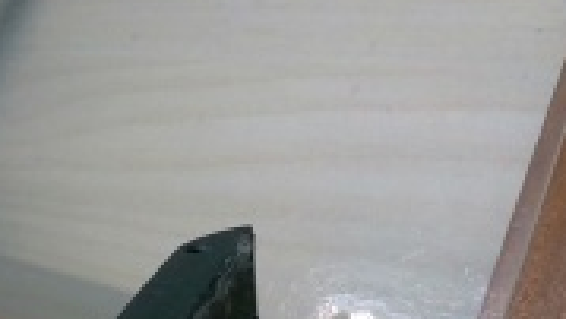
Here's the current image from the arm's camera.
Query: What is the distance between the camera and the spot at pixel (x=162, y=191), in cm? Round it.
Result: about 20 centimeters
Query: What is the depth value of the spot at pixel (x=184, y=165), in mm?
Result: about 197 millimeters
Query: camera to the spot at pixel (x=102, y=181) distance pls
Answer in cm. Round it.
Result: about 21 centimeters
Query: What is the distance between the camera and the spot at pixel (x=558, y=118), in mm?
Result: about 133 millimeters
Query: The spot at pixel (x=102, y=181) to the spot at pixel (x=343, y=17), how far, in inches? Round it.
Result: about 3 inches
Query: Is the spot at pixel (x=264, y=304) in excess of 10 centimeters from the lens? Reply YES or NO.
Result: YES
